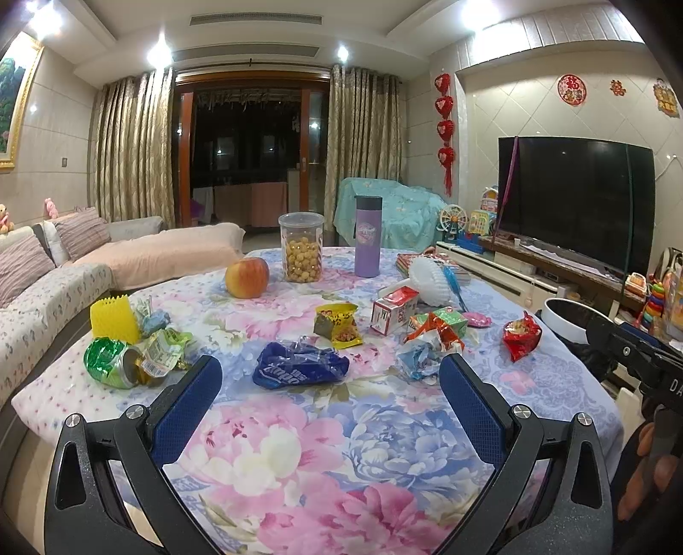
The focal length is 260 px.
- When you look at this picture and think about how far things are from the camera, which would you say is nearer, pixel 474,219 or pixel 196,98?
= pixel 474,219
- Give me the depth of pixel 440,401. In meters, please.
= 0.25
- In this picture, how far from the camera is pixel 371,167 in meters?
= 2.82
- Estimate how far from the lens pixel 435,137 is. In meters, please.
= 2.30
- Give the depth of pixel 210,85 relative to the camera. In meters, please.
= 2.14
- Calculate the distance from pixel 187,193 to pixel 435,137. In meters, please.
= 2.73
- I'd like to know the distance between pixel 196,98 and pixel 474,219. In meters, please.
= 3.28
